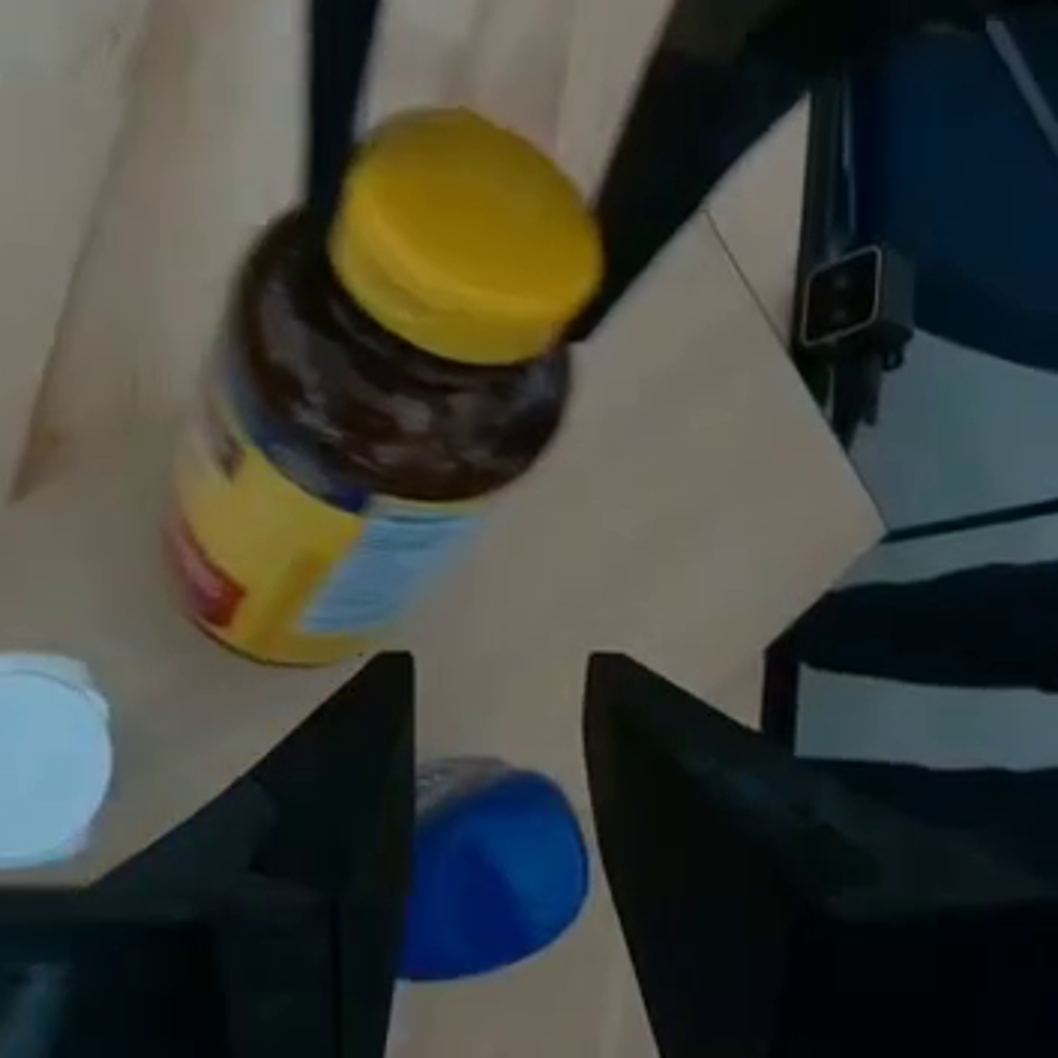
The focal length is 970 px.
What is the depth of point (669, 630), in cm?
38.3
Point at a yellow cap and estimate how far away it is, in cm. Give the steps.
Location: (466, 256)
Endpoints: (345, 180), (586, 300)
Size in the image = √((586 - 345)² + (300 - 180)²) = 269 px
Physical size ≈ 4.4 cm
Distance = focal length · physical size / size in the image = 970 · 4.4 / 269 = 15.9 cm
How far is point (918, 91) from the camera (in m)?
1.004
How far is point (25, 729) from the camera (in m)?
0.208
